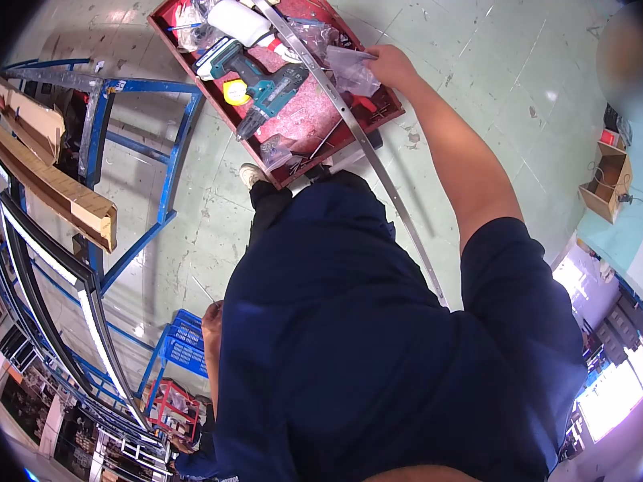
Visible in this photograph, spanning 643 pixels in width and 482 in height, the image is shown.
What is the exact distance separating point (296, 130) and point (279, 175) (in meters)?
0.119

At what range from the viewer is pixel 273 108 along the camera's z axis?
47.7 centimetres

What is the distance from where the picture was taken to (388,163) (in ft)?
4.132

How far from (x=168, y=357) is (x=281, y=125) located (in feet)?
7.151

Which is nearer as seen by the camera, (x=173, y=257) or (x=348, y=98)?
(x=348, y=98)

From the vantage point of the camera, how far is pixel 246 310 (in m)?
0.265

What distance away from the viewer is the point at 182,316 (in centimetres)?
168.6

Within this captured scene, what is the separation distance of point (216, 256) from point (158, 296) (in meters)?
0.767

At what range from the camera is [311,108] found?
0.539 m

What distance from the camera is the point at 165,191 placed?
108.9 centimetres

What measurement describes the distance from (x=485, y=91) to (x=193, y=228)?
1.976 meters

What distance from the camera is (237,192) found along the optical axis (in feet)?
4.302

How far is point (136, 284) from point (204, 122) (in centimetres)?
147.1

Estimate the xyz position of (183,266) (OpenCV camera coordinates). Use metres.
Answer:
(-0.975, 0.177, 1.549)

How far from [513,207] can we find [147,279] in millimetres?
2178

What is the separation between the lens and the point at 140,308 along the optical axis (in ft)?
5.865

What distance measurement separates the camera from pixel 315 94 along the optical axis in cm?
52.2

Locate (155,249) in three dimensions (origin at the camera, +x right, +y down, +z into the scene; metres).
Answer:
(-1.167, 0.052, 1.456)

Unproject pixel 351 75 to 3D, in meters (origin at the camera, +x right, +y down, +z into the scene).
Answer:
(0.059, -0.354, 0.438)
